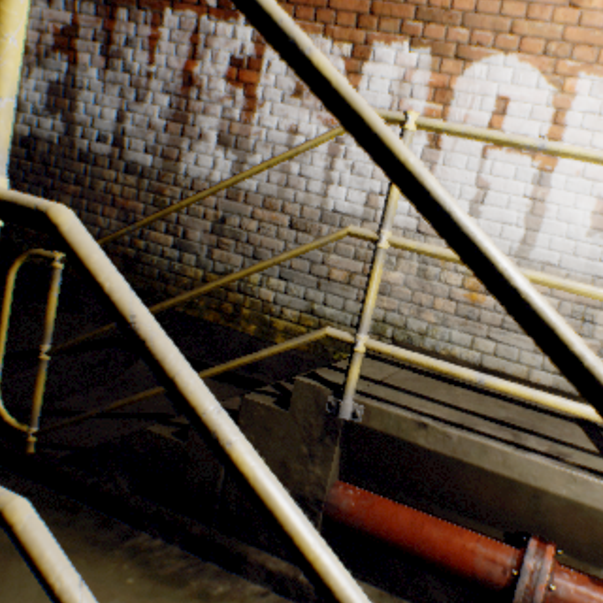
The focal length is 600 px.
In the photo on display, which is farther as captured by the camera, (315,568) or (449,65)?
(449,65)

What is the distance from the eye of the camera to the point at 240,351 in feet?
14.8

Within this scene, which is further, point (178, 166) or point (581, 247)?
point (178, 166)

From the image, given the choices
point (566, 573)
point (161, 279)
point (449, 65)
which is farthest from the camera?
point (161, 279)

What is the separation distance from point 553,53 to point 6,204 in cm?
336

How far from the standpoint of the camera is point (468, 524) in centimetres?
271

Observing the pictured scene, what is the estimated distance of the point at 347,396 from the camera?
2.66 meters

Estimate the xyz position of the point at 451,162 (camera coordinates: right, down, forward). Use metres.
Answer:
(0.98, -0.89, 3.77)

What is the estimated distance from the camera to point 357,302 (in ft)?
13.7

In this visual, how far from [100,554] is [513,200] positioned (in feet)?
9.59

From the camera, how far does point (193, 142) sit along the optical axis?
4698mm

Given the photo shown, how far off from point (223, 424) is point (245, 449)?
4 centimetres

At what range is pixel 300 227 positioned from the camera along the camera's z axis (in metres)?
4.33

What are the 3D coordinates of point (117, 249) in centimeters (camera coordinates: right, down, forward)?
(-139, -41, 512)

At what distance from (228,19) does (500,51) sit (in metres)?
1.97

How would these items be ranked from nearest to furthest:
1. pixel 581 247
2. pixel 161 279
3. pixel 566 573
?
pixel 566 573 < pixel 581 247 < pixel 161 279

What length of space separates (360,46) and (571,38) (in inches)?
53.2

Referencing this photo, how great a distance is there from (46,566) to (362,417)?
1822mm

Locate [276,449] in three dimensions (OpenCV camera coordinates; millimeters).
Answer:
(-93, 692, 2884)

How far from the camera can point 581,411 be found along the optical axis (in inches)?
86.3

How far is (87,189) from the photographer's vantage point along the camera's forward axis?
17.1ft

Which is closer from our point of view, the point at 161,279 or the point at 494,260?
the point at 494,260

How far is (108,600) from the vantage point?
8.84 feet
